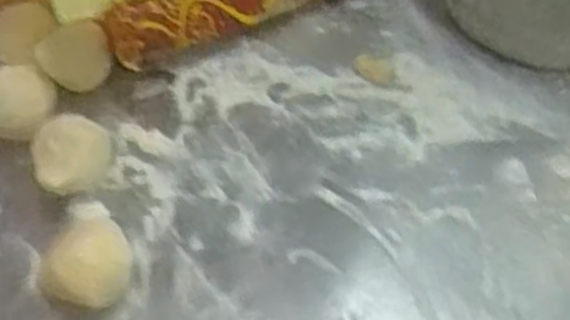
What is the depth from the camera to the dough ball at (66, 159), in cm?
46.2
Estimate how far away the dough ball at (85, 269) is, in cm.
41.4
